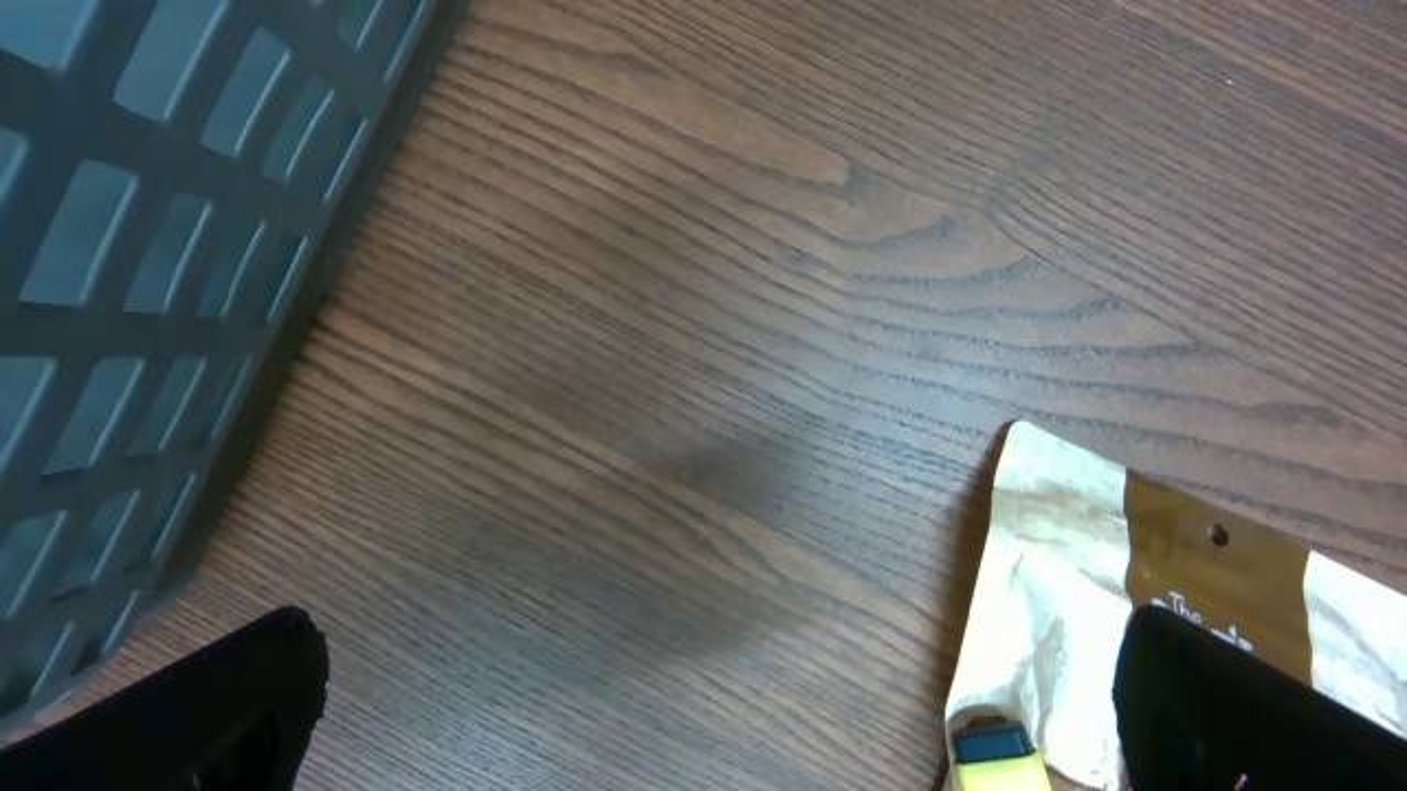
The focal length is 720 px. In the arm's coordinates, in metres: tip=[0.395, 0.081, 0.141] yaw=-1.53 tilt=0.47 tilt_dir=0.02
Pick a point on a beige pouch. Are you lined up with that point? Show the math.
Beige pouch: pixel (1106, 546)
Spot straight below the gripper: (700, 503)
Offset right in the picture ≈ 0.130 m
Offset up in the picture ≈ -0.011 m
Picture right, in the arm's axes = (cos(yaw), sin(yaw)) = (cos(-1.53), sin(-1.53)) = (0.041, -0.999)
Picture up, in the arm's axes = (-sin(yaw), cos(yaw)) = (0.999, 0.041)
Move = offset right · picture right + offset up · picture up = 0.130 · (0.041, -0.999) + (-0.011) · (0.999, 0.041) = (-0.006, -0.130) m
Target = tip + move = (0.395, 0.081) + (-0.006, -0.130) = (0.389, -0.049) m
Distance to move = √((-0.006)² + (-0.130)²) = 0.130 m
Lined up (within 0.02 m)? 0.130 ≥ 0.02, so no
